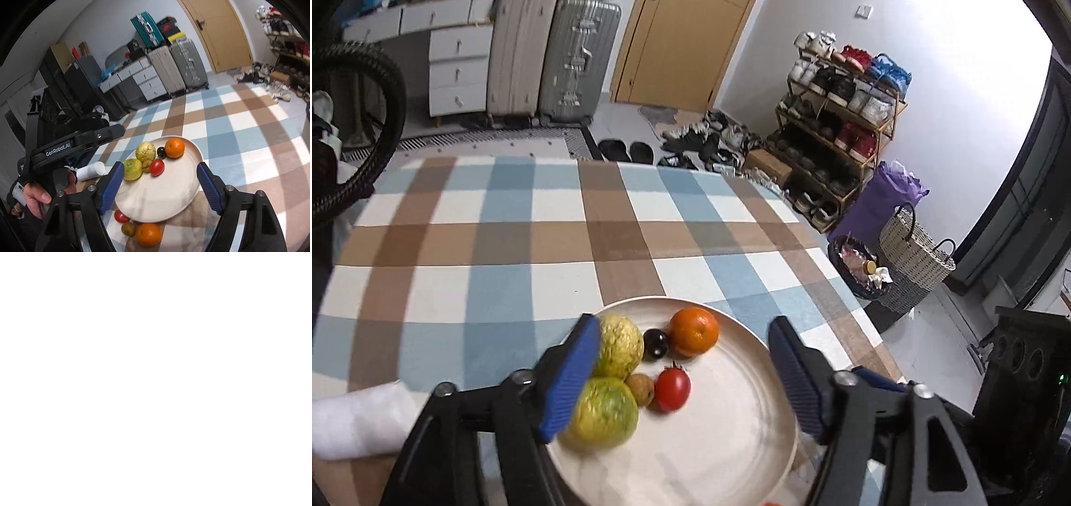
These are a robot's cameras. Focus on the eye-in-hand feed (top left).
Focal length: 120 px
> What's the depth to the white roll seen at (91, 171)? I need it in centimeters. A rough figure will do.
32cm
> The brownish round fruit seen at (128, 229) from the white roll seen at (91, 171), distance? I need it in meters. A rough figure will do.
0.24m
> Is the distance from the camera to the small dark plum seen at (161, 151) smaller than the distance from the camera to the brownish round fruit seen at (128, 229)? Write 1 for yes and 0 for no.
0
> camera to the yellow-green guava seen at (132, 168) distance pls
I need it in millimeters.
241mm
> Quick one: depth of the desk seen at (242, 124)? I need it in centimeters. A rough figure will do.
24cm
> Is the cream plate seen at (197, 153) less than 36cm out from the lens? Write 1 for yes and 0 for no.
1
